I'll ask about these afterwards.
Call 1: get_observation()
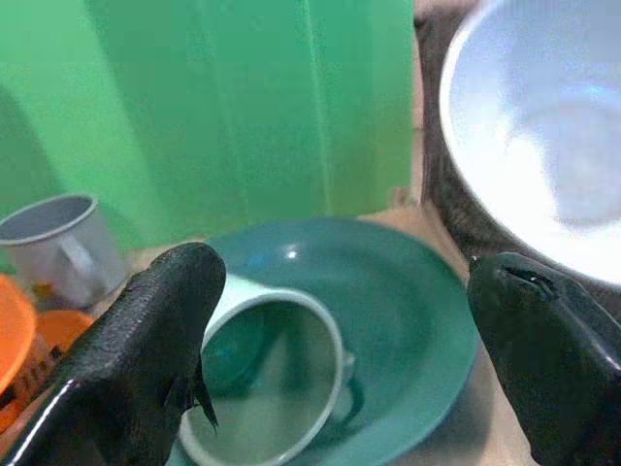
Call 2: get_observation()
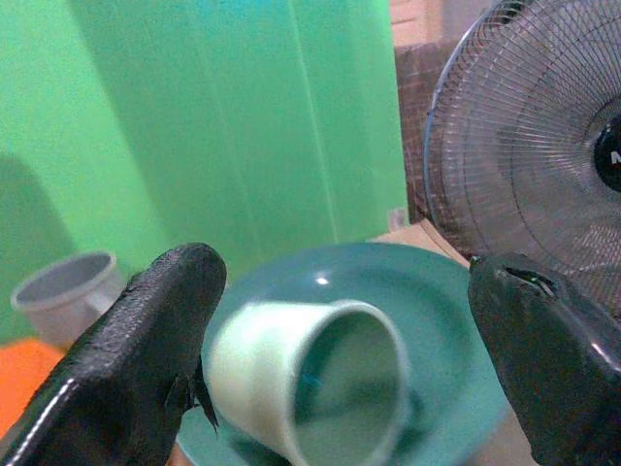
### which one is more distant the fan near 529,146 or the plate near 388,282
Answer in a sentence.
I think the fan.

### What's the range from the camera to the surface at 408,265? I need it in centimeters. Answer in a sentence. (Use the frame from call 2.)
The surface at 408,265 sits about 34.1cm away.

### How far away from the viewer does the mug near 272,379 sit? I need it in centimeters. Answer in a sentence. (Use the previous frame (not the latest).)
It's roughly 22.6cm from the lens.

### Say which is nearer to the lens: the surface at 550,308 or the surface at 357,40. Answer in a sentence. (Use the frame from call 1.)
It looks like the surface at 550,308 is nearer.

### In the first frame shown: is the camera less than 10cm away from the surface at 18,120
no

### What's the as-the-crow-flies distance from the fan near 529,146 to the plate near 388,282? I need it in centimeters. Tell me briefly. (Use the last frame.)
27.9cm

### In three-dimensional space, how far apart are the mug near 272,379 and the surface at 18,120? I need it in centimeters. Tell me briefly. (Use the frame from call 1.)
About 30.3cm, straight-line.

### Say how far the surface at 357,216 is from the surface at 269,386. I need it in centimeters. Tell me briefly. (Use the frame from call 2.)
roughly 26.8cm

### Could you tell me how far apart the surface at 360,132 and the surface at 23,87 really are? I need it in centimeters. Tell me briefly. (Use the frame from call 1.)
~28.0cm

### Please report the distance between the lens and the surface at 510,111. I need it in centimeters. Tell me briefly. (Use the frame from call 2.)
Close to 47.0cm.

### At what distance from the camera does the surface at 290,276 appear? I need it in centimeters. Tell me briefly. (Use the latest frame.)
37.5cm.

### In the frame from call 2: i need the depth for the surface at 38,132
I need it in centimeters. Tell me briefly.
Depth: 33.6cm.

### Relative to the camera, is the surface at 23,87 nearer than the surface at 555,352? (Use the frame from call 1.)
no

